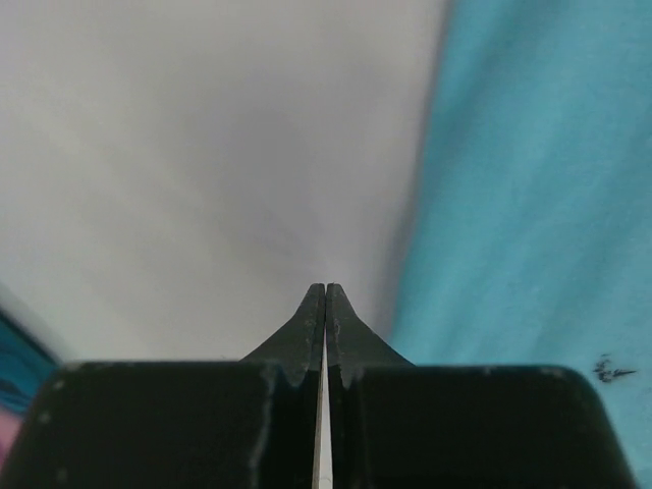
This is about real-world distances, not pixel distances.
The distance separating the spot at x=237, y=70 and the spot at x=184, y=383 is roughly 13.0 cm.
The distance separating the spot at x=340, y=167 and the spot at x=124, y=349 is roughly 17.5 cm.
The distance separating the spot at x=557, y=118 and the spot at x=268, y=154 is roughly 9.5 cm.
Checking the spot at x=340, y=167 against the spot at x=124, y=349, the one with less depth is the spot at x=340, y=167.
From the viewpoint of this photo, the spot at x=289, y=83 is 13.5 cm away.
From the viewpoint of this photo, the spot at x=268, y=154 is 14.9 cm away.
